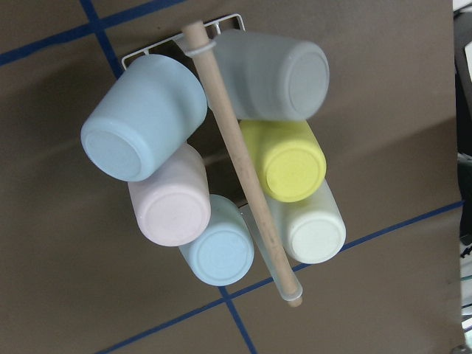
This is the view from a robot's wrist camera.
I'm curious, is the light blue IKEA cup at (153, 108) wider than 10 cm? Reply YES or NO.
NO
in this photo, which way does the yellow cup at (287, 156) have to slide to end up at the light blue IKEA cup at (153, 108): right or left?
left
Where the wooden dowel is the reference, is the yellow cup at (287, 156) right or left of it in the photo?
right
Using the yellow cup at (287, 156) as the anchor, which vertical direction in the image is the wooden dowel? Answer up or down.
up
